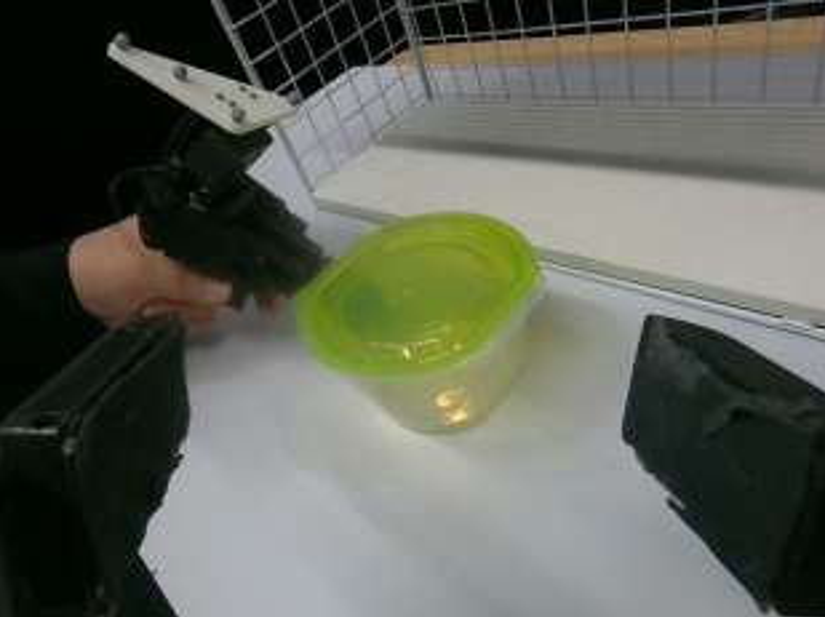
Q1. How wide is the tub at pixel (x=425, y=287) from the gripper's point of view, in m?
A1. 0.10 metres

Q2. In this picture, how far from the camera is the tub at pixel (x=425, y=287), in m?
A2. 0.26 metres

